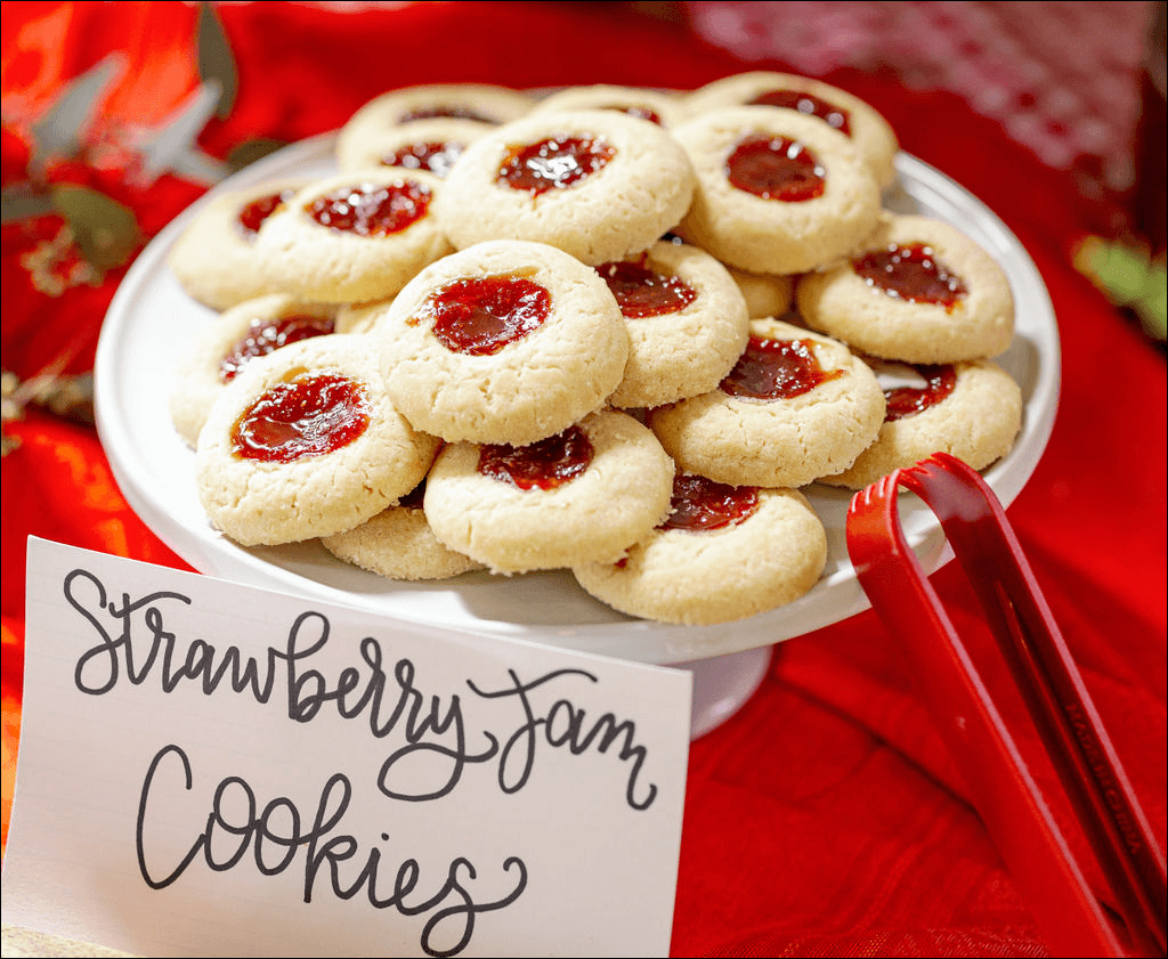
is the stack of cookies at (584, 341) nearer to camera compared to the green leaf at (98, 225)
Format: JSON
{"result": true}
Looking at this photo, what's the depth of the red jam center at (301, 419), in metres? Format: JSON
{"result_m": 0.382}
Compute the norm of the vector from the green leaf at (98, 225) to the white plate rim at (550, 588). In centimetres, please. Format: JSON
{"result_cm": 23.3}
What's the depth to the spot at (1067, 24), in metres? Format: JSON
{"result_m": 0.595}
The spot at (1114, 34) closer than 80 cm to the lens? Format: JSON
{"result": true}
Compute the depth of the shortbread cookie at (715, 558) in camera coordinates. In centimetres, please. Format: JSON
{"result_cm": 35.7}
